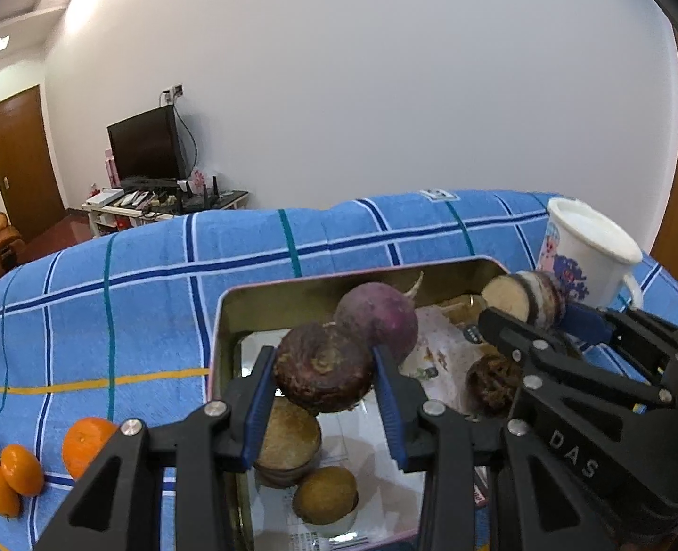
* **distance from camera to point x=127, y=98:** 131.0 centimeters.
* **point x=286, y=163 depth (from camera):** 125.6 centimeters.
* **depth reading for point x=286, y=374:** 9.7 centimeters.
